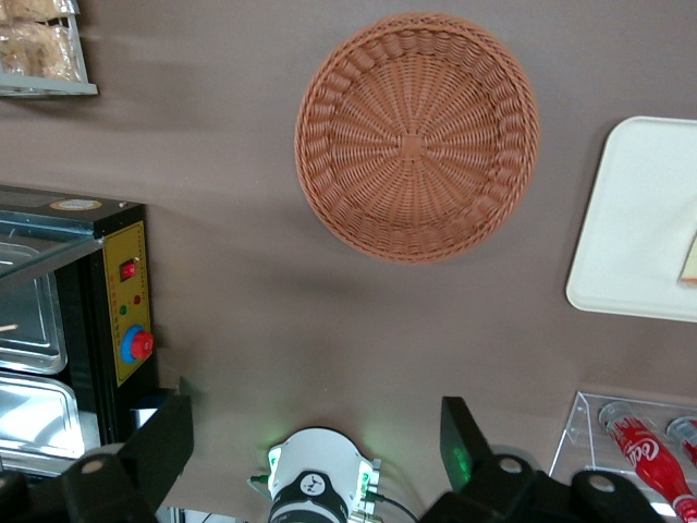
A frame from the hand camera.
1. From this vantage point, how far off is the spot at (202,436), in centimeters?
77.5cm.
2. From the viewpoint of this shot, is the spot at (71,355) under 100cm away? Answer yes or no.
Yes.
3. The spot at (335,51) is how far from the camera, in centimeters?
48.1cm.
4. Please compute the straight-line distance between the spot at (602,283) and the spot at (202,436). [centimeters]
71.9cm.
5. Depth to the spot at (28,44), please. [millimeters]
543mm.
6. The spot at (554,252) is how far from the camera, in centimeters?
59.4cm.
